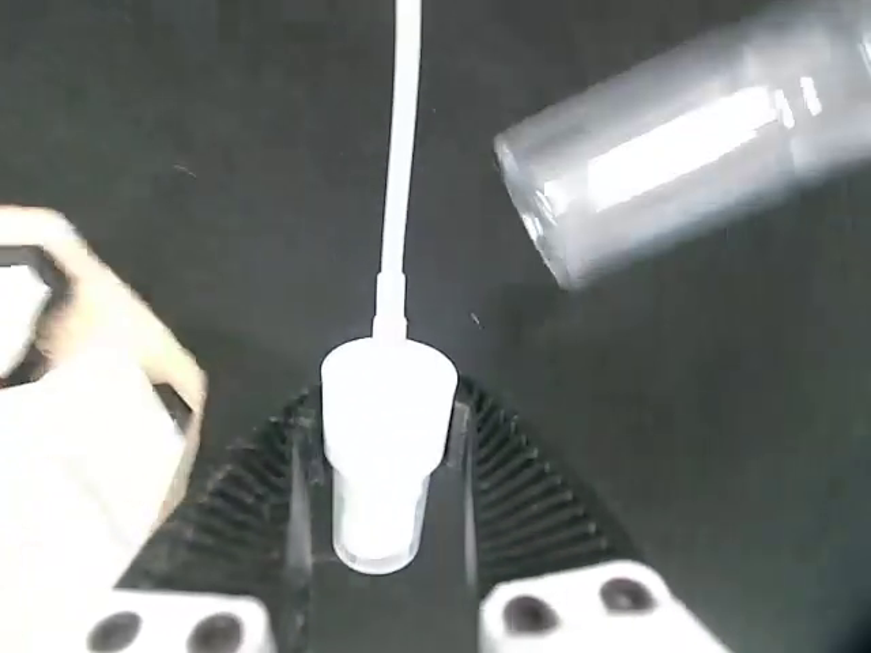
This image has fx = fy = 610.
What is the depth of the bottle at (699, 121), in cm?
20.0
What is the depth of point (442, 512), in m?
0.244
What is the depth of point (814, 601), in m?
0.276
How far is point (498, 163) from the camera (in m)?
0.191
